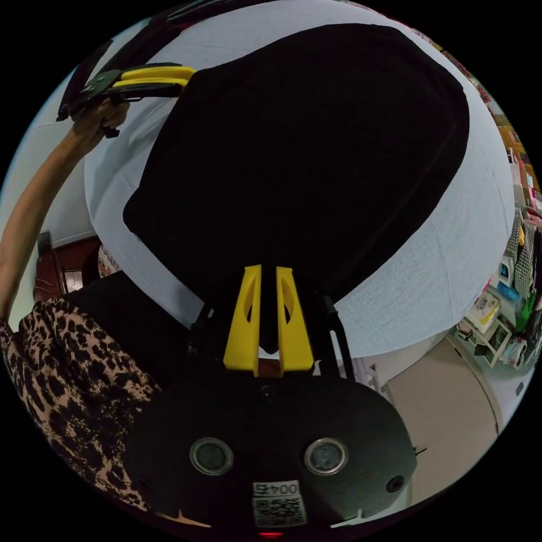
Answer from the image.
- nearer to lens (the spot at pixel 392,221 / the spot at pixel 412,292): The spot at pixel 392,221.
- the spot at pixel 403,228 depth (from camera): 0.16 meters.
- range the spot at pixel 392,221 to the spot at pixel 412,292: 0.14 meters.
